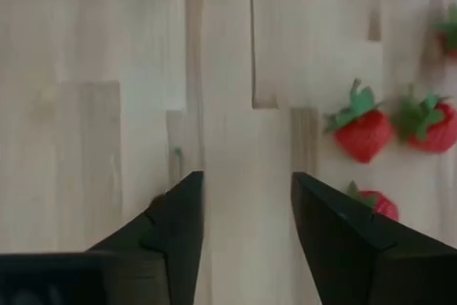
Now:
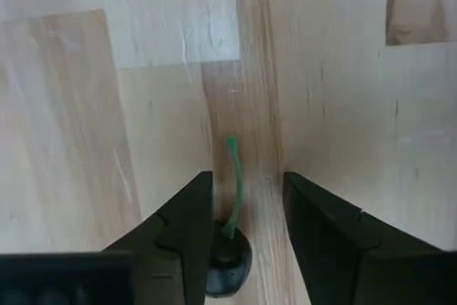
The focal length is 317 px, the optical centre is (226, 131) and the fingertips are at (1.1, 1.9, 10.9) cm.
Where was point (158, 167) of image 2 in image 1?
[136, 167]
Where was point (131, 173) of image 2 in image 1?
[120, 171]
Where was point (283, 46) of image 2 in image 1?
[206, 106]
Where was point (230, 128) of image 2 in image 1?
[178, 145]
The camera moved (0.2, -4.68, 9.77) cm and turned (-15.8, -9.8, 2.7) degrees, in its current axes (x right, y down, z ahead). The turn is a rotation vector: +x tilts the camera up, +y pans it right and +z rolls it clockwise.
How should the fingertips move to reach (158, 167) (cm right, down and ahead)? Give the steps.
In image 1: (136, 167)
Lens distortion: small
Corrected for the turn = (136, 167) rotated by (15.8, 9.8, -2.7) degrees = (192, 82)
Parallax in y = 82 - 167 = -85 px
Pixels from centre = 82 - 131 = -49 px
Depth = (focal length * move down - pixels from centre * move ahead) / parallax = (317 * (-4.68) - (-49) * 9.77) / (-85) = (-1483.56 - (-478.73)) / (-85) = -1004.83 / (-85) = 11.8 cm
Right of the camera = (x - centre x) * depth / focal length = (158 - 226) * 11.8 / 317 = -2.5 cm
Down from the camera = (y - centre y) * depth / focal length = (167 - 131) * 11.8 / 317 = 1.3 cm
Offset = (right, down, depth) - fingertips = (-2.5, 1.3, 11.8) - (1.1, 1.9, 10.9) = (-3.6, -0.6, 0.9) cm
Would the fingertips close on that exact spot? maybe
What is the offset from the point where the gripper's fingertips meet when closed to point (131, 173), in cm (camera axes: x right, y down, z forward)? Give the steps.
In image 1: (120, 171)
Lens distortion: small
Corrected for the turn = (120, 171) rotated by (15.8, 9.8, -2.7) degrees = (178, 87)
Parallax in y = 87 - 173 = -86 px
Pixels from centre = 87 - 131 = -44 px
Depth = (focal length * move down - pixels from centre * move ahead) / parallax = (317 * (-4.68) - (-44) * 9.77) / (-86) = (-1483.56 - (-429.88)) / (-86) = -1053.68 / (-86) = 12.3 cm
Right of the camera = (x - centre x) * depth / focal length = (131 - 226) * 12.3 / 317 = -3.7 cm
Down from the camera = (y - centre y) * depth / focal length = (173 - 131) * 12.3 / 317 = 1.6 cm
Offset = (right, down, depth) - fingertips = (-3.7, 1.6, 12.3) - (1.1, 1.9, 10.9) = (-4.8, -0.3, 1.4) cm
Would the fingertips close on that exact spot? maybe
